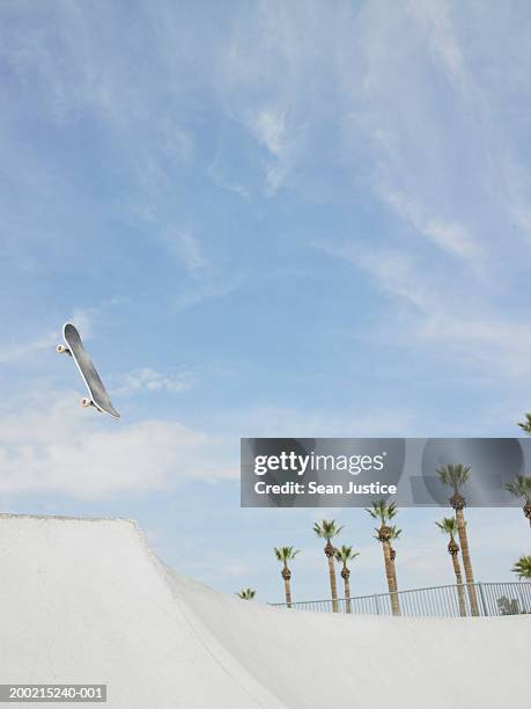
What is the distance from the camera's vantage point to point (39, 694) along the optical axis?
813 cm

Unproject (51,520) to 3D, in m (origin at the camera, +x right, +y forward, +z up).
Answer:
(-3.75, 10.93, -2.91)

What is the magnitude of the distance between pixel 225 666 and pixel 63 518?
3.82 meters

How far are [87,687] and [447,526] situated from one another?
49680mm

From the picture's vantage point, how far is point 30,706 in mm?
7934

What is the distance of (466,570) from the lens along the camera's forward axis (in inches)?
1821

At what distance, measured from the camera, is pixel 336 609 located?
60.0 feet

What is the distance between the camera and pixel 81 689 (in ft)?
27.2

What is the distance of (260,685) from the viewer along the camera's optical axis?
32.4 ft

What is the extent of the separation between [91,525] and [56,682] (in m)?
3.29

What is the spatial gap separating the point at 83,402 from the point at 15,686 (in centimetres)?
399

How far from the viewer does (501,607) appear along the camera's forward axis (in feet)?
60.6

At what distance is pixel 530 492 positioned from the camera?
4472cm

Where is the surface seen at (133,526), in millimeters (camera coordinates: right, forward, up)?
(-2491, 11781, -3245)

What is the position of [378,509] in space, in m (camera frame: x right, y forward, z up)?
(9.48, 52.12, -12.91)

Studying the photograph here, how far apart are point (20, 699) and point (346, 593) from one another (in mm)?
53053

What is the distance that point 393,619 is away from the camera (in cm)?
1648
